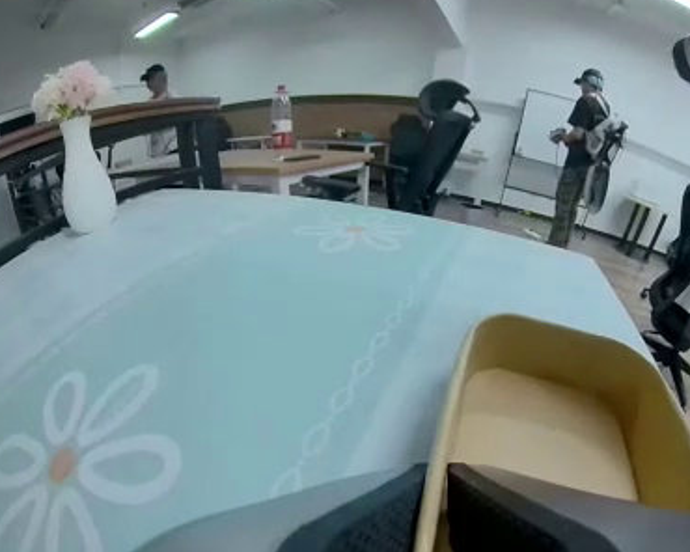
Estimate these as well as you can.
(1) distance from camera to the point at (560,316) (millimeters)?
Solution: 209 millimeters.
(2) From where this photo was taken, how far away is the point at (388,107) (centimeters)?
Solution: 398.7 centimeters.
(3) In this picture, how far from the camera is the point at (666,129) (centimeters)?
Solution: 201.2 centimeters.
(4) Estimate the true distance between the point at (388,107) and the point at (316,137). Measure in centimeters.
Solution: 125.0 centimeters.
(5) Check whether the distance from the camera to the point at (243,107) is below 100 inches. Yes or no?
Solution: No.
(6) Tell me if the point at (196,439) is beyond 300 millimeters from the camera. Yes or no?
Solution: No.
